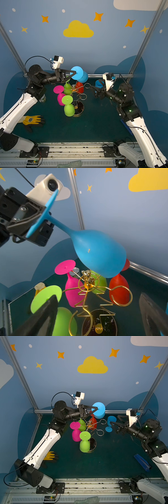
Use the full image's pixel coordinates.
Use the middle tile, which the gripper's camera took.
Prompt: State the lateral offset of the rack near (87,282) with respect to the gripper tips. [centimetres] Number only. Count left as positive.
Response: 2.4

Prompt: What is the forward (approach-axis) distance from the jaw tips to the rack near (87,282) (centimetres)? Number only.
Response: 14.4

